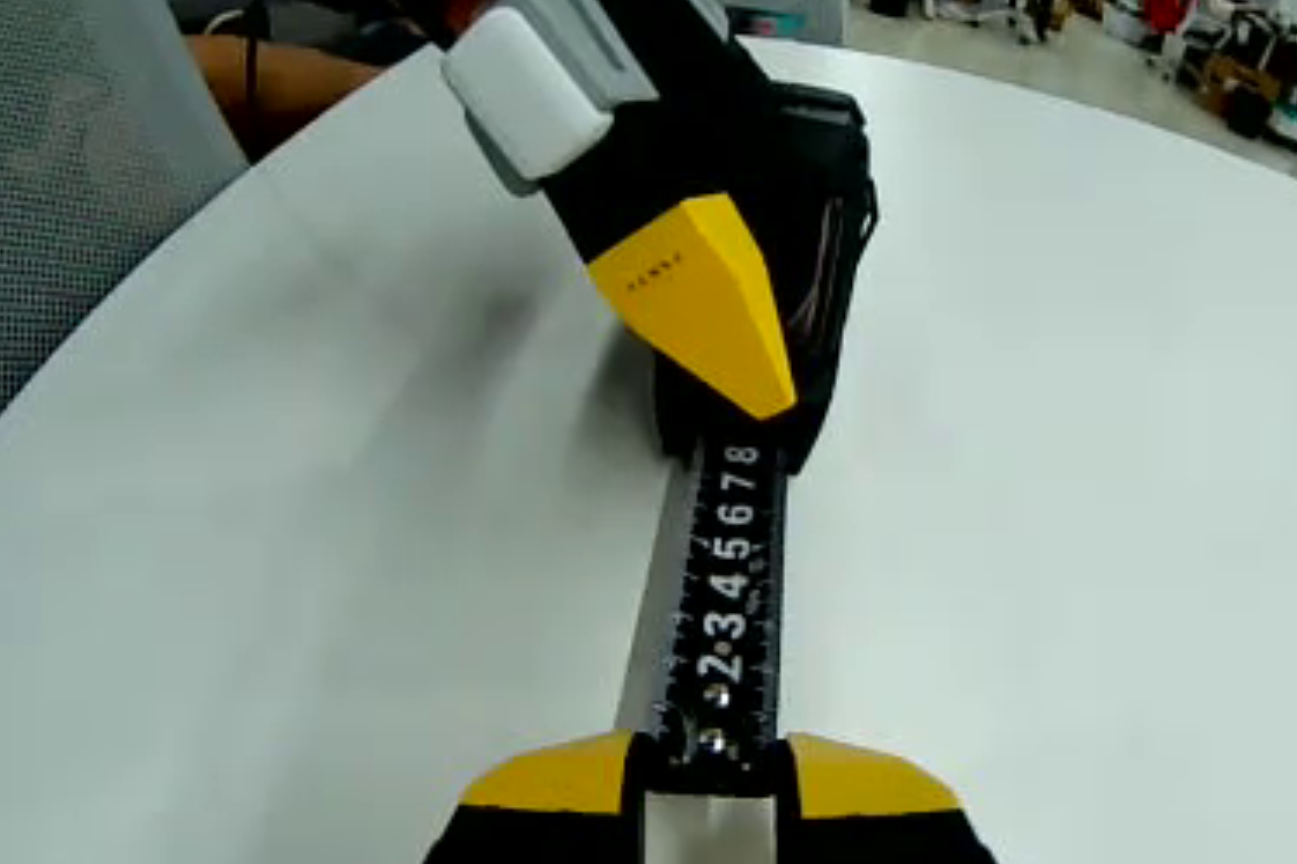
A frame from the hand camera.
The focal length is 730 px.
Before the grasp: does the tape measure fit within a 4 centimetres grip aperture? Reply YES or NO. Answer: YES
